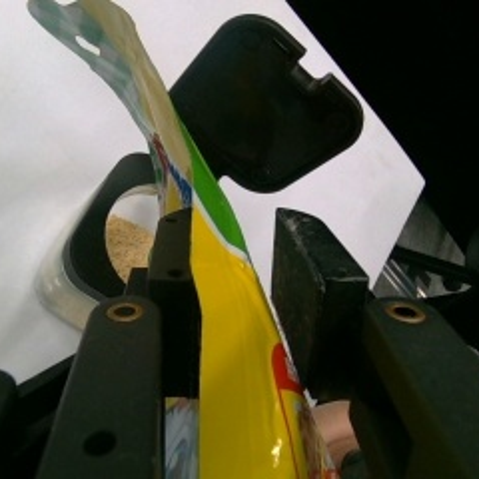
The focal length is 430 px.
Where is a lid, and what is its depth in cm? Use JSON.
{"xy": [264, 106], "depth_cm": 18.2}
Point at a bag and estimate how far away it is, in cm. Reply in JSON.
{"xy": [220, 300], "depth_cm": 8.0}
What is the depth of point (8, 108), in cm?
26.6
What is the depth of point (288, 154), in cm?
19.6
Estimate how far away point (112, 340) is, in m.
0.066
